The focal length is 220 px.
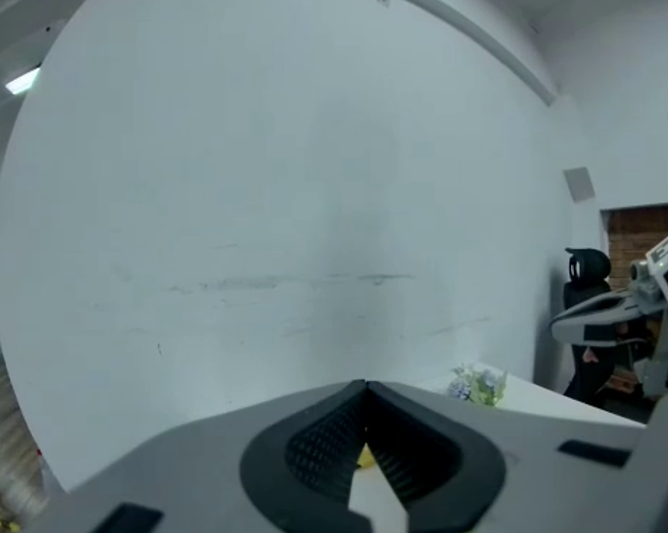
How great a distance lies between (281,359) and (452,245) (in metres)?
0.52

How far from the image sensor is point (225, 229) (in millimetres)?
401

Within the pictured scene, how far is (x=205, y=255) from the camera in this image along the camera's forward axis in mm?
392

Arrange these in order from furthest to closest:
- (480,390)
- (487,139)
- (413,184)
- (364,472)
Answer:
1. (487,139)
2. (413,184)
3. (480,390)
4. (364,472)

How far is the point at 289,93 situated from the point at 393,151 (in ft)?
0.92

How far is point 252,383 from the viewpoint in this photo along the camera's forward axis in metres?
0.41

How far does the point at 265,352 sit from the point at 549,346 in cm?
130.8

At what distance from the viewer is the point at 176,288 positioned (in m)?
0.38

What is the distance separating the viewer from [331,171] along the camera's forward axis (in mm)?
454

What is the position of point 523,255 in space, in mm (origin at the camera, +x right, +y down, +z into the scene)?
(725, -48, 658)

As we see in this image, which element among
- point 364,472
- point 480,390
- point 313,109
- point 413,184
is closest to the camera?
point 364,472

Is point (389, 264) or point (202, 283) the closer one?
point (202, 283)

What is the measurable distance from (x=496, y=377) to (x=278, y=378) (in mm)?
468

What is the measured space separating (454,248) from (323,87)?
53.4cm

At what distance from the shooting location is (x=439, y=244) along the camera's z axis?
53.3 centimetres

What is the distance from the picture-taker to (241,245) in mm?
410

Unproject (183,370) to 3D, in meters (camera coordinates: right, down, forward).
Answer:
(-0.305, 0.201, 0.376)

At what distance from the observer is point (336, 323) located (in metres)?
0.46

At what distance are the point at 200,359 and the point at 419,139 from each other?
0.73 meters

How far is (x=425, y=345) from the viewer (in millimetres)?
522

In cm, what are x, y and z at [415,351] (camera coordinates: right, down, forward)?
(20.5, 22.0, 51.4)

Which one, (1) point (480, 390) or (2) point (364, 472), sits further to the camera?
(1) point (480, 390)

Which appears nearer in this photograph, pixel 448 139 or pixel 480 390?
pixel 480 390
